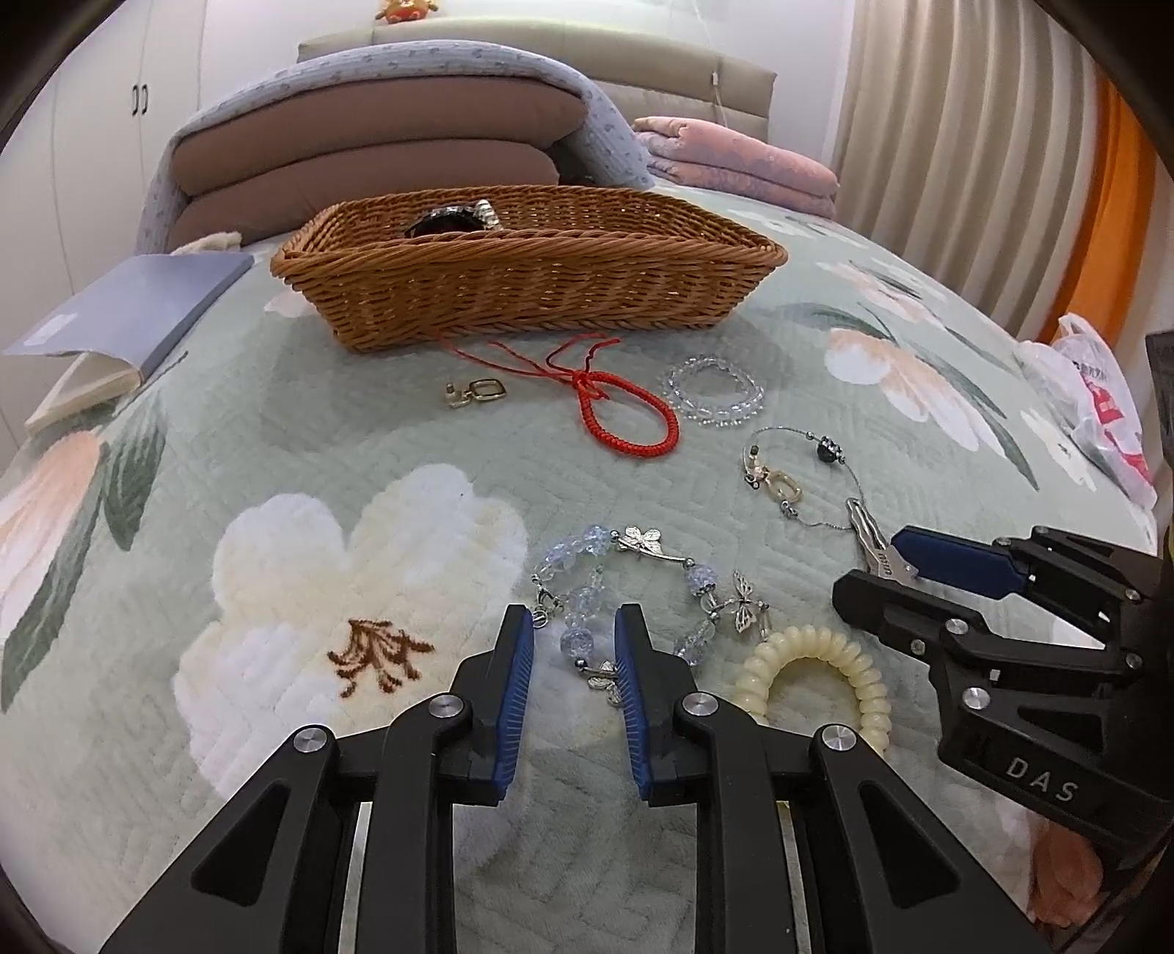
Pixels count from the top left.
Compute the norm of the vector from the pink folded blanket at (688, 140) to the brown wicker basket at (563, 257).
around 121.3 cm
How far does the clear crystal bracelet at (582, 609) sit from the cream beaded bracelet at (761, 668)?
around 5.4 cm
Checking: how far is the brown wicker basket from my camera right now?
around 18.6 cm
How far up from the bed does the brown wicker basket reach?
around 6.6 cm
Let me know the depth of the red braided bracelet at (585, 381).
around 19.5 cm
